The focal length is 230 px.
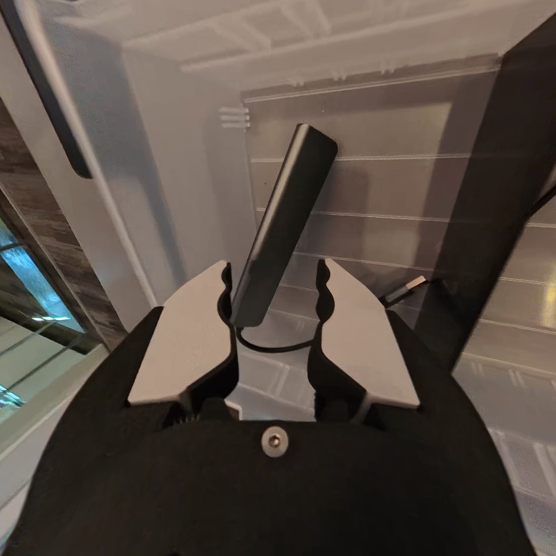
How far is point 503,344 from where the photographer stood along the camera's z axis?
0.545 feet

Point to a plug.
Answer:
(406,288)

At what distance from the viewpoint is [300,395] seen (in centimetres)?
17.4

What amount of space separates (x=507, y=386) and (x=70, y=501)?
0.235 m

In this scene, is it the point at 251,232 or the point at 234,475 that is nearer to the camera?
the point at 234,475

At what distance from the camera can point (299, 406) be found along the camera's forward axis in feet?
0.552

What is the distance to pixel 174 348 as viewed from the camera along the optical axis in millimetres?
74

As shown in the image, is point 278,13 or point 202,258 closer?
point 278,13

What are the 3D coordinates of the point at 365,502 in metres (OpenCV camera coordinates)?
(0.016, 0.040, 0.041)

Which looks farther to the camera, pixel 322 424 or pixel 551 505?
pixel 551 505

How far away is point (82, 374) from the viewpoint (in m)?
2.591

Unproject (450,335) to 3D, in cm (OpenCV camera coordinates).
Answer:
(7.8, 2.6, 10.5)

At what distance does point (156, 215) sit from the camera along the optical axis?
234 millimetres

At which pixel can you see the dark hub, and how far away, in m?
[285, 222], 0.144 m

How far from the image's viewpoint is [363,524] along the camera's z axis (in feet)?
0.129

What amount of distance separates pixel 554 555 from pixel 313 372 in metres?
0.151

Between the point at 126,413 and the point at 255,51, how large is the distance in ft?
0.585

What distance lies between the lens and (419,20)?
4.17 inches

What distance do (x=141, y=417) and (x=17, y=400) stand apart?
4052mm
